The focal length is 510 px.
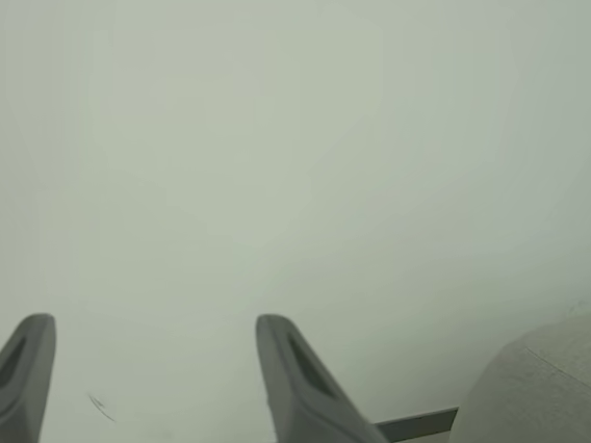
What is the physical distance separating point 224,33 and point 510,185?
1.620 feet

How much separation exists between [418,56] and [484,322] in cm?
45.8

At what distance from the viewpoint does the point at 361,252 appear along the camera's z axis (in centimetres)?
79.8

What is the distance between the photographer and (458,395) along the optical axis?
0.96 meters

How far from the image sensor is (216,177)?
0.68 m

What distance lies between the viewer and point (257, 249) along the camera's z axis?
727 mm

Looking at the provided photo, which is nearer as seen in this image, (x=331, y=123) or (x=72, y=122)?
(x=72, y=122)

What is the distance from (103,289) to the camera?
0.64m

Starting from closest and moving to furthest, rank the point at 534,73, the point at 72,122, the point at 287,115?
1. the point at 72,122
2. the point at 287,115
3. the point at 534,73

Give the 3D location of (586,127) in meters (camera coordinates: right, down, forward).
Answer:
(0.420, -0.134, 0.887)

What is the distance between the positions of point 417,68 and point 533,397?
16.95 inches

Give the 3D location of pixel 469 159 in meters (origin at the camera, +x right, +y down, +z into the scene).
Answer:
(0.242, -0.084, 0.824)

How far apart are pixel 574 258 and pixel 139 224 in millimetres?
733

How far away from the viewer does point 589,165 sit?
91.4 cm

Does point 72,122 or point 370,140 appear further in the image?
point 370,140

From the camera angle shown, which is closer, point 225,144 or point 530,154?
point 225,144

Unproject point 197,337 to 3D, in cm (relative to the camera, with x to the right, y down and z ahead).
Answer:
(-14.0, 16.8, 72.0)

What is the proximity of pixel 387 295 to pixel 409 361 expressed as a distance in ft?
0.46

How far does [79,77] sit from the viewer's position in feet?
1.89

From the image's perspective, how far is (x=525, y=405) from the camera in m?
0.57

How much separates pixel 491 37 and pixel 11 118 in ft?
2.06

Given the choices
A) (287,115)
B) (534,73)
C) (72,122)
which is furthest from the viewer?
(534,73)

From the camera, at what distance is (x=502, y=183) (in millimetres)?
859
